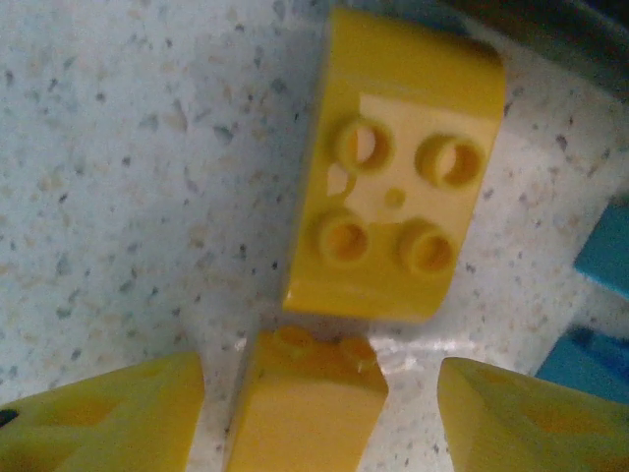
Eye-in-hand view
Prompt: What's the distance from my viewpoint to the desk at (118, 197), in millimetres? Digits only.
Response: 81

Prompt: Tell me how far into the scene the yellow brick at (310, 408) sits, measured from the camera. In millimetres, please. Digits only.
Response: 86

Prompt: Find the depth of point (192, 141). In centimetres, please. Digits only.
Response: 7.9

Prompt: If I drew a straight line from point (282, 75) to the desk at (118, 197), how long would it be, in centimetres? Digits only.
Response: 4.3

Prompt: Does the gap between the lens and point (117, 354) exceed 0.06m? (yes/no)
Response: Yes.

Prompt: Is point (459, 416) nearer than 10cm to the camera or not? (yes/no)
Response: Yes.

